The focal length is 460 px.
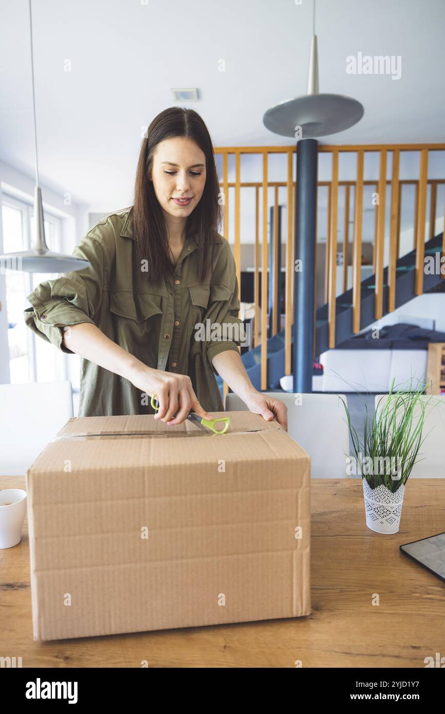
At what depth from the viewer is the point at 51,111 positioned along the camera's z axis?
3266 mm

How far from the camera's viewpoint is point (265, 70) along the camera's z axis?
2.71 m

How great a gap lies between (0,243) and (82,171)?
1295 millimetres

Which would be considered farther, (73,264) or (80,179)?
(80,179)

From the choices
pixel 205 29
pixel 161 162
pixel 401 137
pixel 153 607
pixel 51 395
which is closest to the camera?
pixel 153 607

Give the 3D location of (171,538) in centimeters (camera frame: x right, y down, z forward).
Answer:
(-7, 24, 61)

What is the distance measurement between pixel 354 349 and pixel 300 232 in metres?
2.47

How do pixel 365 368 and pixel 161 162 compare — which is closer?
pixel 161 162

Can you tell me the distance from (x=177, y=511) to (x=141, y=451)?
0.09m

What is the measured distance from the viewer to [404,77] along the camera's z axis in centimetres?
281

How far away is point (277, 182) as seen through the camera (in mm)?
4453

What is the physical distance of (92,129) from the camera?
3.61 m

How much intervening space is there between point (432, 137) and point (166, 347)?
387cm

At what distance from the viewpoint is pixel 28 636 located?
2.03 ft

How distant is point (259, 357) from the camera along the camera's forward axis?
4.88 meters

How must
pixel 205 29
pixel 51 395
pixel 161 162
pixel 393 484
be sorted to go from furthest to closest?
pixel 205 29 → pixel 51 395 → pixel 161 162 → pixel 393 484

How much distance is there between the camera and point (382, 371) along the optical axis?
19.5 ft

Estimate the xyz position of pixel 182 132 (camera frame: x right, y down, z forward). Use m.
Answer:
(-0.10, -0.55, 1.14)

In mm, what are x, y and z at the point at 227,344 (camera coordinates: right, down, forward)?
(14, -32, 1234)

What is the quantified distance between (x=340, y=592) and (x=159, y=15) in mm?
2535

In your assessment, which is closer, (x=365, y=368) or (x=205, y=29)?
(x=205, y=29)

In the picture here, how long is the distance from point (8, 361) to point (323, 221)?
5.21 meters

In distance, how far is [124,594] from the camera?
61 centimetres
